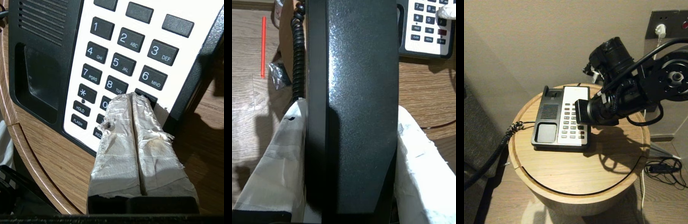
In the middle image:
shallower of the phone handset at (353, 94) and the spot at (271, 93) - The phone handset at (353, 94).
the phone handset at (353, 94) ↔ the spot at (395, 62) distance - 2 cm.
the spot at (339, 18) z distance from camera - 9 cm.
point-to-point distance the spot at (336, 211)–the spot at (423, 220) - 3 cm.
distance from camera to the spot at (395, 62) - 9 cm.
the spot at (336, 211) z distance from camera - 8 cm.
